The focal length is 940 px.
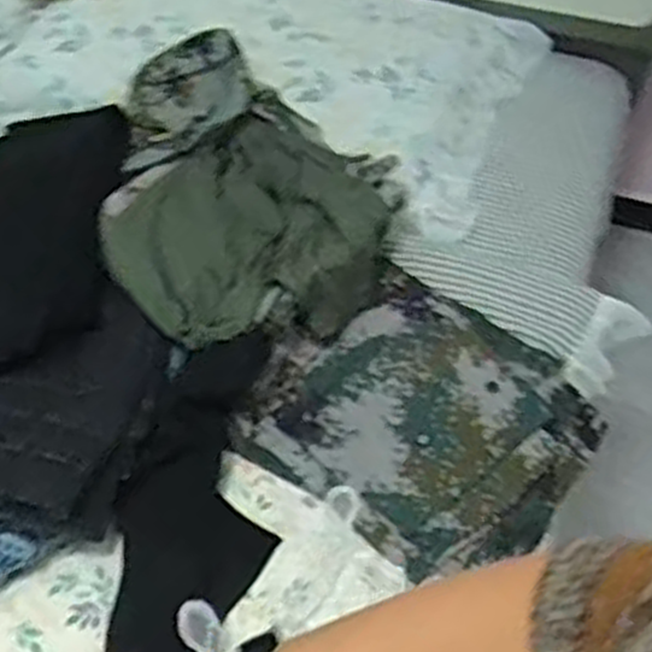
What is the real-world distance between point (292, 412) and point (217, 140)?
39.0 centimetres

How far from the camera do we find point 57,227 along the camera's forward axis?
1141 mm

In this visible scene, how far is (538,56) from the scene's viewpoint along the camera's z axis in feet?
4.638

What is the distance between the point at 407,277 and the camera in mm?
1161

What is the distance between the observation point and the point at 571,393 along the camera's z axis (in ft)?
3.516

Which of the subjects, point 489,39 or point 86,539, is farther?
point 489,39

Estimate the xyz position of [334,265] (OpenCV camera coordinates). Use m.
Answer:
(0.009, -0.068, 1.065)

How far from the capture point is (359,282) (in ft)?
3.582

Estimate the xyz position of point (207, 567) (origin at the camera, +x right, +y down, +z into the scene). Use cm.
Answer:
(-12.2, 24.7, 97.1)

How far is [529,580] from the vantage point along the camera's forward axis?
398 mm

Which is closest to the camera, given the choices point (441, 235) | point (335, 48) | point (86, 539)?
point (86, 539)

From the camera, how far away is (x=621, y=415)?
5.563 feet

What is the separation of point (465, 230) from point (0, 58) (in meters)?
0.764

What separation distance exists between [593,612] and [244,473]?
0.715m

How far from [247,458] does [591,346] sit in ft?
1.373

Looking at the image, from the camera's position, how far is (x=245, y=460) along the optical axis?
41.75 inches

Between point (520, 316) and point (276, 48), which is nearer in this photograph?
point (520, 316)

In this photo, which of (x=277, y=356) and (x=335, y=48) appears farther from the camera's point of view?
(x=335, y=48)

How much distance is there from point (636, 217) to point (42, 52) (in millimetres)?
1127

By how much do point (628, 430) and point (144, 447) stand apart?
1.007 meters

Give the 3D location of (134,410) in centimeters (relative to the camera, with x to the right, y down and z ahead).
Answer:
(-20.5, 9.0, 100.3)

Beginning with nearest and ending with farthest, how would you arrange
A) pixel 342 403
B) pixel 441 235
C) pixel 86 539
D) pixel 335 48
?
pixel 86 539, pixel 342 403, pixel 441 235, pixel 335 48

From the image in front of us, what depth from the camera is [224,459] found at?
1055mm
